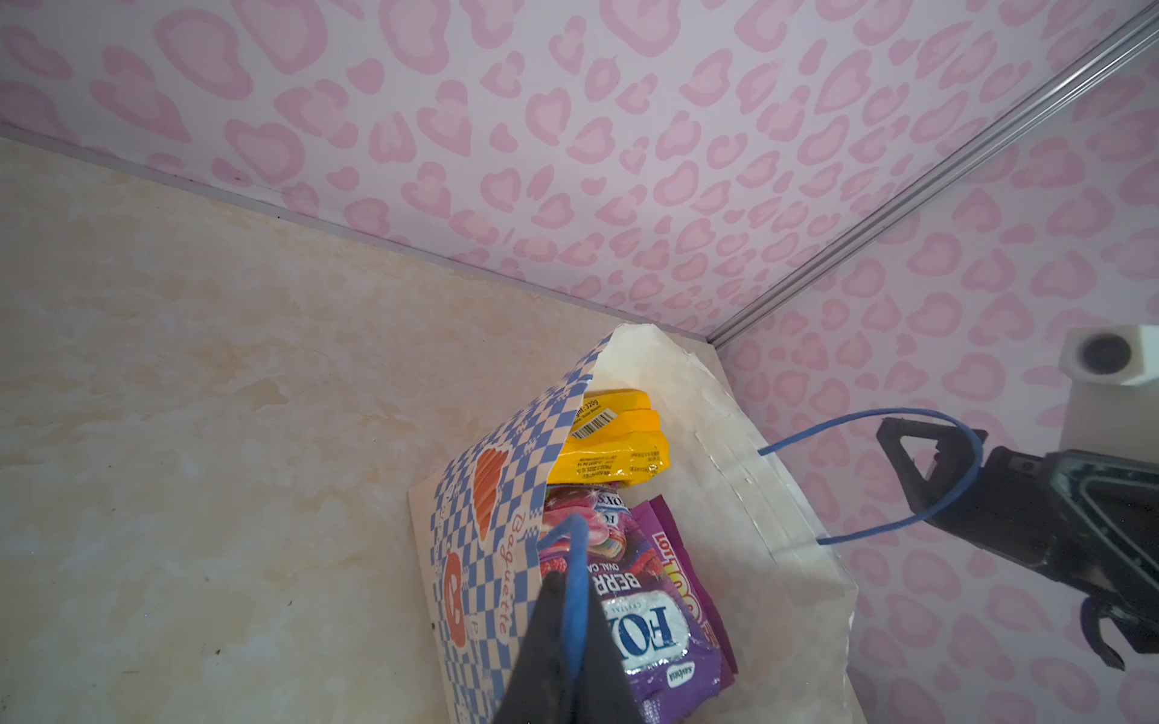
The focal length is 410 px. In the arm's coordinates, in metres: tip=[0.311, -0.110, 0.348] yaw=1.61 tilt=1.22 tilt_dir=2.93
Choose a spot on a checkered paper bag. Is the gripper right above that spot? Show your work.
Checkered paper bag: at (779, 584)
Where the gripper would land: (316, 677)
Error right in the picture ~ 0.258 m
Error up in the picture ~ 0.046 m
Picture right, in the arm's axes = (cos(yaw), sin(yaw)) = (cos(1.61), sin(1.61)) = (-0.039, 0.999)
Picture up, in the arm's axes = (-sin(yaw), cos(yaw)) = (-0.999, -0.039)
Move = error right * picture right + error up * picture up = 0.258 * (-0.039, 0.999) + 0.046 * (-0.999, -0.039) = (-0.056, 0.256) m
Target = tip + move = (0.311, -0.110) + (-0.056, 0.256) = (0.255, 0.146) m
Distance to move = sqrt((-0.056)**2 + 0.256**2) = 0.262 m
Lined up (within 0.02 m)? 0.262 >= 0.02, so no
